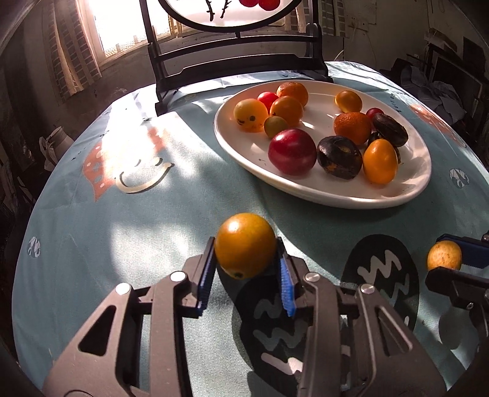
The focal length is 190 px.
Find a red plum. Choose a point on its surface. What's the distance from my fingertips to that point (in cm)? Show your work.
Where the fingertips would meet: at (244, 242), depth ≈ 13.1 cm
Red plum: at (291, 152), depth ≈ 13.9 cm
Forward = object depth - fingertip depth = 13.9 - 13.1 = 0.8 cm
Right of the fingertips ≈ 3.7 cm
Down from the fingertips ≈ -6.7 cm
Distance = √(forward² + right² + down²) = √(0.8² + 3.7² + (-6.7)²) = 7.7 cm
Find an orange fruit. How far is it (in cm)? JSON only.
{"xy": [244, 244], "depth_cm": 9.5}
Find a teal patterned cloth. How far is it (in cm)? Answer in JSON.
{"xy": [122, 220], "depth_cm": 15.3}
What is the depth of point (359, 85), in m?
0.316
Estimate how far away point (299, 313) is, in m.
0.064
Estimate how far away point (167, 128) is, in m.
0.250
